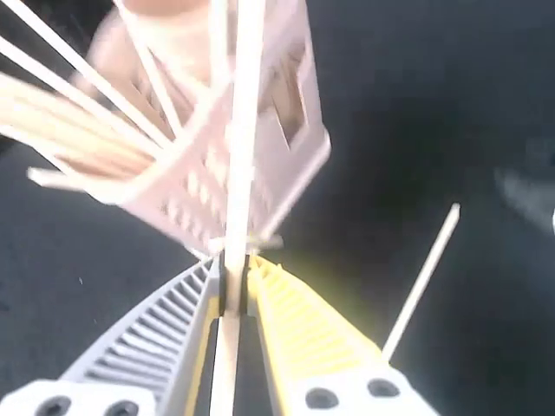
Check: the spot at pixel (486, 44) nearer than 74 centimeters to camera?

Yes

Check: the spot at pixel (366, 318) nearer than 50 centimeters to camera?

Yes

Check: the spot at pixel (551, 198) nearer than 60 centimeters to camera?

Yes

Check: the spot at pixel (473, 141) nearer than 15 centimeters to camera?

No

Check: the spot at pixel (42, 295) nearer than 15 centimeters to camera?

No

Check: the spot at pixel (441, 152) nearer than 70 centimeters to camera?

Yes

